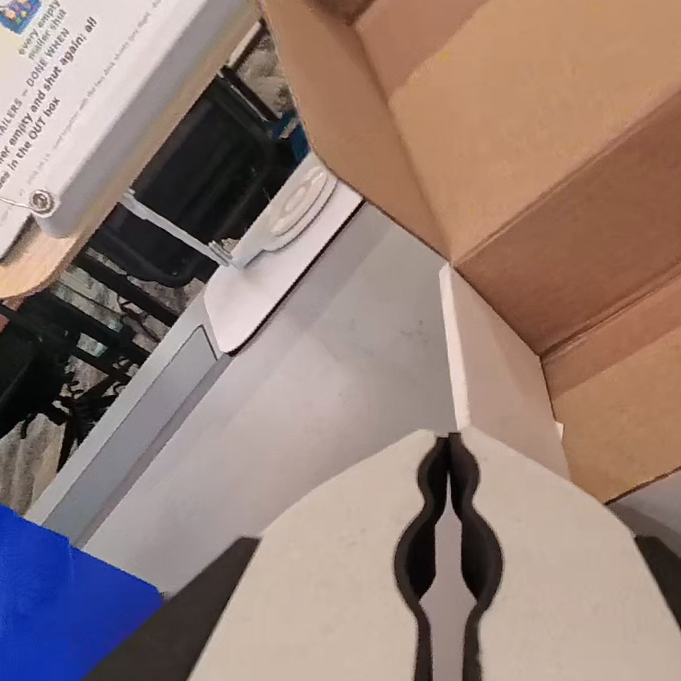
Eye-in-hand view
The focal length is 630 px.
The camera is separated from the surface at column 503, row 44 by 205 millimetres.
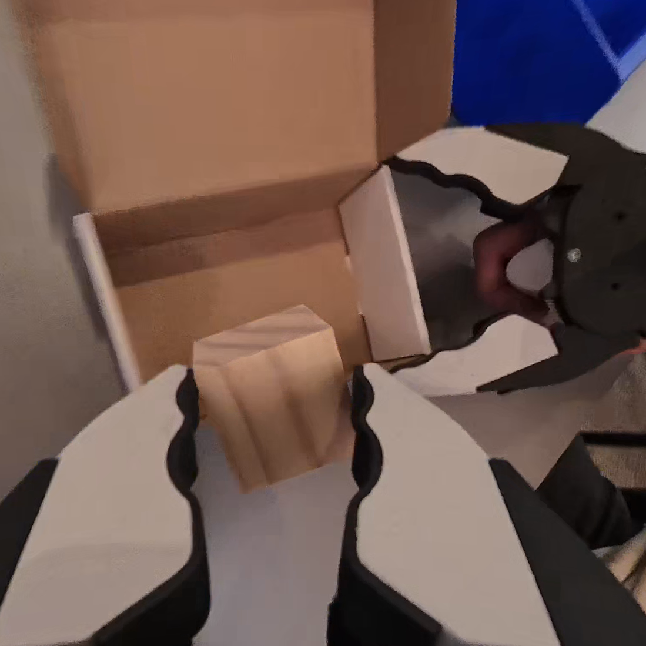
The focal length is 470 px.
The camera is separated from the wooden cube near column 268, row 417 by 126 millimetres.
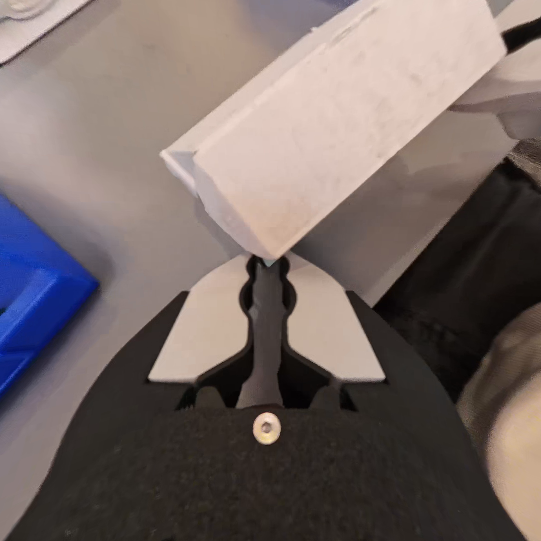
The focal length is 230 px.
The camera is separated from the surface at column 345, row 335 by 75 millimetres.
